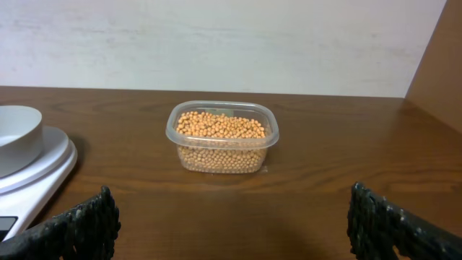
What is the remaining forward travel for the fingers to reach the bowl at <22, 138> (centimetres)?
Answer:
16.2 cm.
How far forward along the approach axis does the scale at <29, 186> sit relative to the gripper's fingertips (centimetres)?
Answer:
15.0 cm.
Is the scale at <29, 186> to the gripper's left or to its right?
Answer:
Left.
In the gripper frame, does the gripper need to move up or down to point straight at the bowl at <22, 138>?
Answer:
Down.
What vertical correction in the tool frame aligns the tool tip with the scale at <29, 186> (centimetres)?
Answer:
Down by 10.7 cm.
